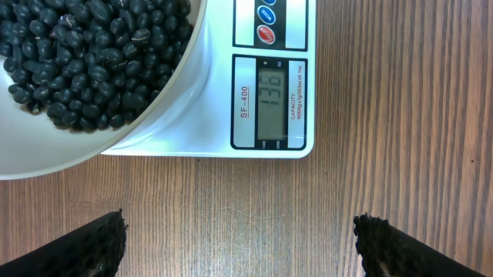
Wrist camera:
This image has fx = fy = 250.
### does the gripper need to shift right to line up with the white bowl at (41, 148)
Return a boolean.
false

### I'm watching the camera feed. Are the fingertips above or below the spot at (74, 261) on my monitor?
above

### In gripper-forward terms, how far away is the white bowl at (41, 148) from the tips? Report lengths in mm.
45 millimetres

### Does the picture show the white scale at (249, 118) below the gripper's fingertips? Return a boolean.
false

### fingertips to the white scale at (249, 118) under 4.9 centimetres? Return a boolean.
false

